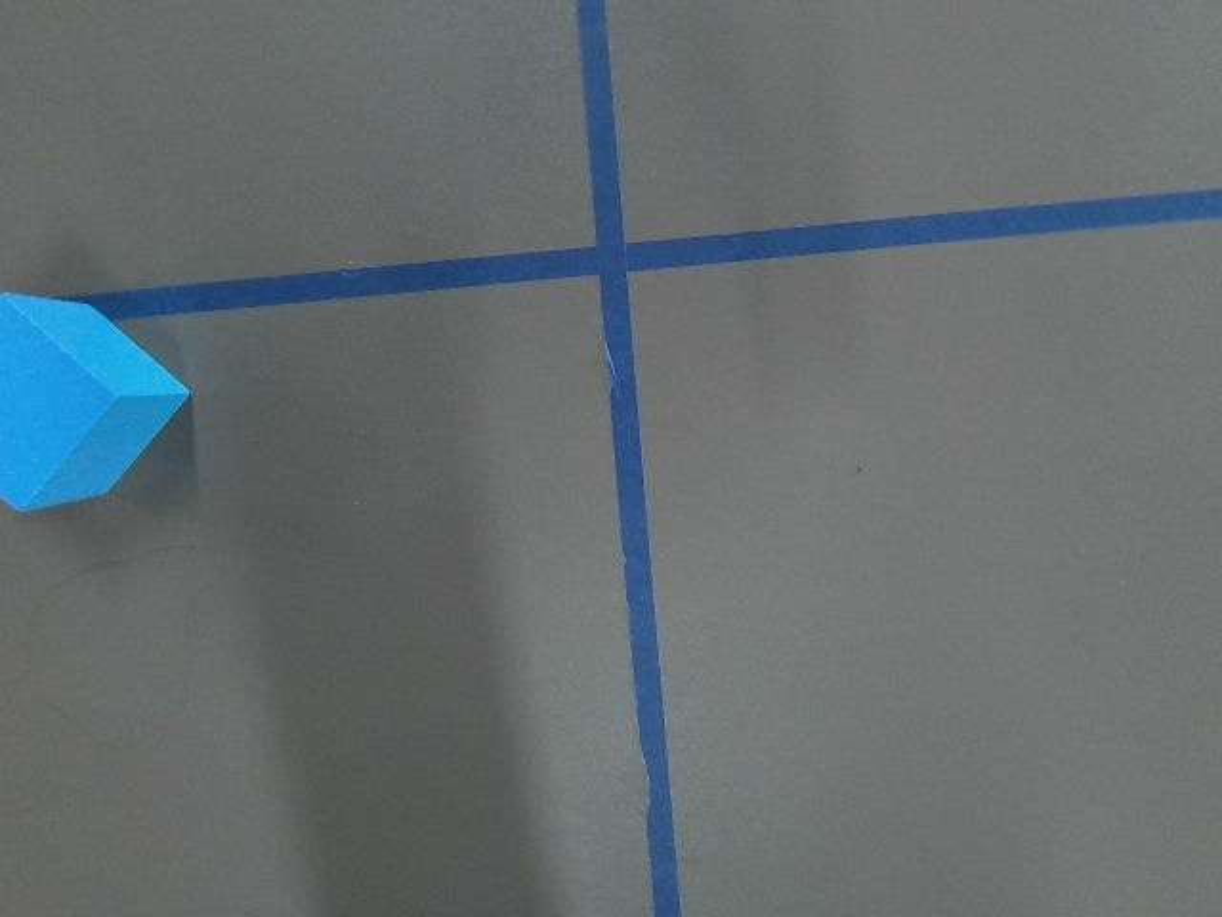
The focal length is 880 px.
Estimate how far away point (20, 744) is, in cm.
33.5
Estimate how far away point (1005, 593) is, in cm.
33.1
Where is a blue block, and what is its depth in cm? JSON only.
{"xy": [67, 402], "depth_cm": 27.1}
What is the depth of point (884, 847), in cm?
34.0
